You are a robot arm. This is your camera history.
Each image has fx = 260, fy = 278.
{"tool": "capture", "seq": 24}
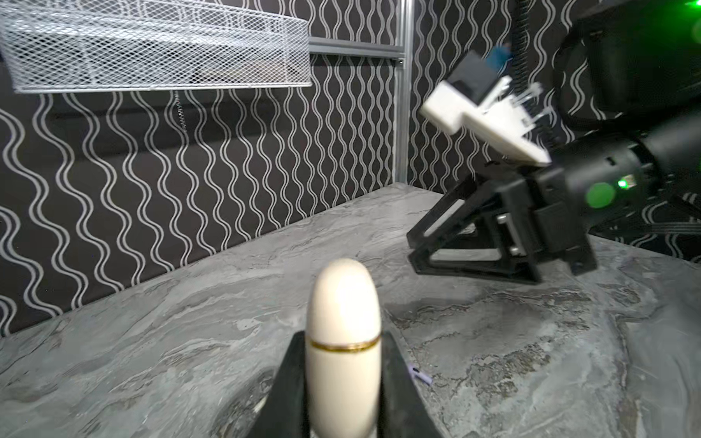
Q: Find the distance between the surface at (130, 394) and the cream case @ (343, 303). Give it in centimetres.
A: 38.2
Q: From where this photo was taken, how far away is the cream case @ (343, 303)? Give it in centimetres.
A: 7.1
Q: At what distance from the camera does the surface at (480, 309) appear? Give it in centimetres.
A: 40.6
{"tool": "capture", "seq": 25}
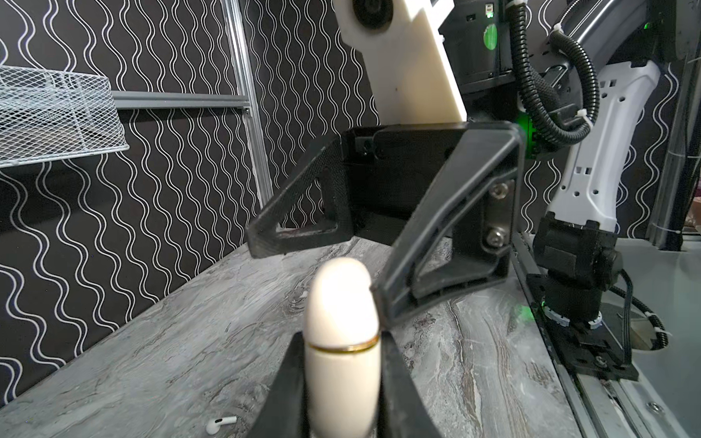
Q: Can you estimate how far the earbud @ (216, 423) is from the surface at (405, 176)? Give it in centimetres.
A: 36.7
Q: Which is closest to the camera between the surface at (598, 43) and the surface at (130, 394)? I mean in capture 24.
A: surface at (598, 43)
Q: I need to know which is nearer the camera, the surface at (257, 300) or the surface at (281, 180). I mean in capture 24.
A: surface at (257, 300)
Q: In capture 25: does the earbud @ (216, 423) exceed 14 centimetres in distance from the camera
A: yes
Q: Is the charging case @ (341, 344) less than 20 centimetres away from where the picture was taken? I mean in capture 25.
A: yes
